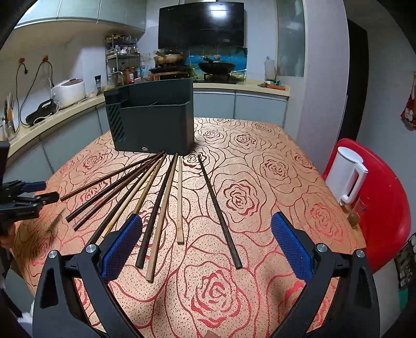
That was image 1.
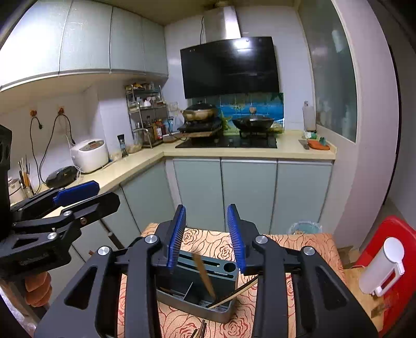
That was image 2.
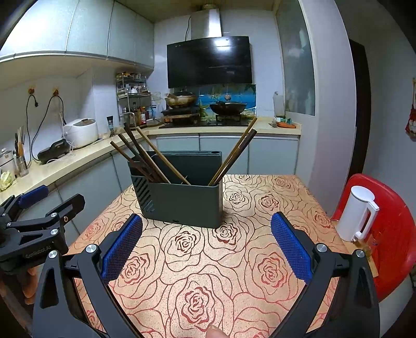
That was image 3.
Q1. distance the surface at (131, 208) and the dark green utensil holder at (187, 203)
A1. 8.5 inches

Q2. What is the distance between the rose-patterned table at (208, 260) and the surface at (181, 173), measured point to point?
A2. 7.8 inches

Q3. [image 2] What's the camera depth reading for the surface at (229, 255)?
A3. 16.0 inches

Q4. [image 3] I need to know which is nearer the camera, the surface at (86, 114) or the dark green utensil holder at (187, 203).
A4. the dark green utensil holder at (187, 203)

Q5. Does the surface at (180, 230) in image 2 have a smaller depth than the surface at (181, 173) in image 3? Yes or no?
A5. yes

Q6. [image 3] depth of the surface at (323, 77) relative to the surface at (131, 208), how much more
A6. 6.1 inches

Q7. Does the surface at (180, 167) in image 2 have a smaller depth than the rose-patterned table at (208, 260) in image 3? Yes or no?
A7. no

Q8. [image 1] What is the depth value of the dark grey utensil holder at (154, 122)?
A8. 12.4 inches

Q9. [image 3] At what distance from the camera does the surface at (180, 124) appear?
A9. 50.7 inches

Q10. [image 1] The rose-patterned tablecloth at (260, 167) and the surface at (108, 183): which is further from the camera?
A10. the rose-patterned tablecloth at (260, 167)

